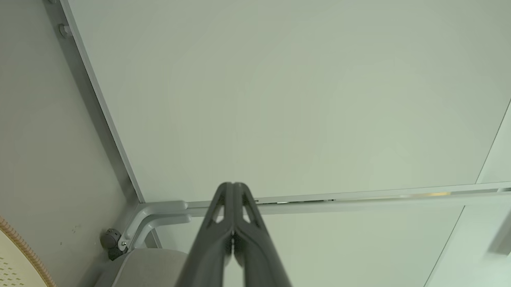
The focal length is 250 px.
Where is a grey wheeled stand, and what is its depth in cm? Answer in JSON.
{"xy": [155, 214], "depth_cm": 97.1}
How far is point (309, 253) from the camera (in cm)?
104.6
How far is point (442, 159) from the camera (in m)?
0.761
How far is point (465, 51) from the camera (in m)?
0.590
